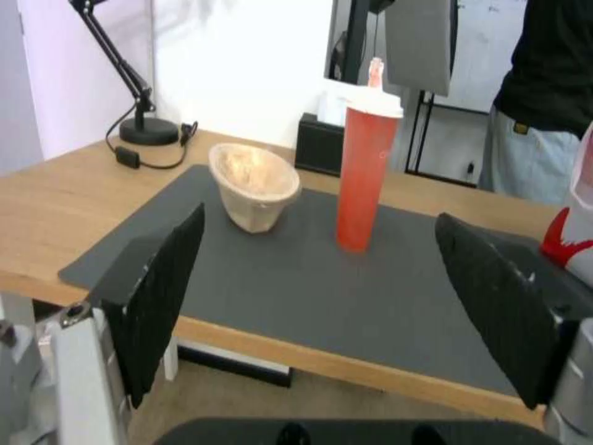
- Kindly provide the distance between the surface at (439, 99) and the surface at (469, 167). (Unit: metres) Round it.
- 0.64 m
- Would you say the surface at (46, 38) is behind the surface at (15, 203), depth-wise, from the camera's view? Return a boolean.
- true
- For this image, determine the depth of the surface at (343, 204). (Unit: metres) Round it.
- 0.47 m
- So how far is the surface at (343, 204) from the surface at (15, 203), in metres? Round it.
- 0.50 m
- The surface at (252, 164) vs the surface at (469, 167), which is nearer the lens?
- the surface at (252, 164)
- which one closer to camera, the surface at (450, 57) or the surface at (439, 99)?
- the surface at (450, 57)
